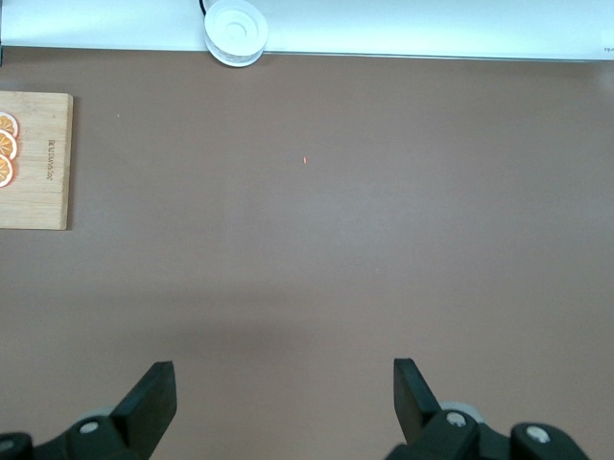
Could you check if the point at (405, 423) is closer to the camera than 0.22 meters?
yes

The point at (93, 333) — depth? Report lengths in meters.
0.639 meters

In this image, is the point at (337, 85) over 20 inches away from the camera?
yes

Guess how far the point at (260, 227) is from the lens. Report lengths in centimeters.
64.7 centimeters

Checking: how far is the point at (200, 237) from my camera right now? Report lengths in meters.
0.645 meters

